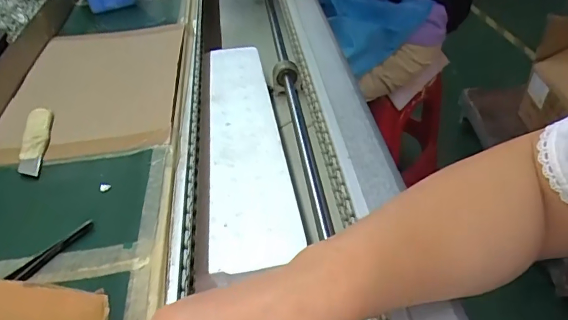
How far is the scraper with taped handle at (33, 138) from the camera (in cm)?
43.5
